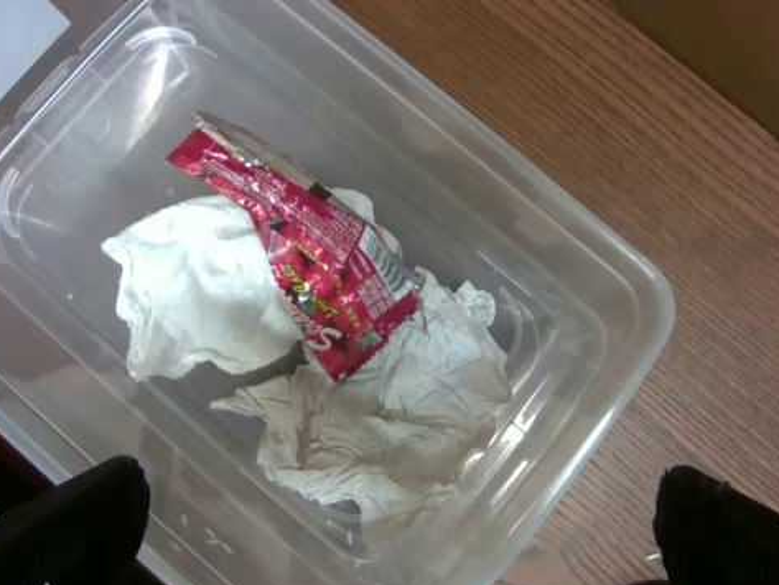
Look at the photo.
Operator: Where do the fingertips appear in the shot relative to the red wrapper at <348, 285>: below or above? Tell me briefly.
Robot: In the shot, the fingertips are below the red wrapper at <348, 285>.
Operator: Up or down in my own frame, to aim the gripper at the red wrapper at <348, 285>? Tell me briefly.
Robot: Move down.
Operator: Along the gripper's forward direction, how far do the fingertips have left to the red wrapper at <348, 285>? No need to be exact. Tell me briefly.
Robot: Around 15 cm to go.
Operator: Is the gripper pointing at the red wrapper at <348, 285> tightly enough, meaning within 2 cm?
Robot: nope
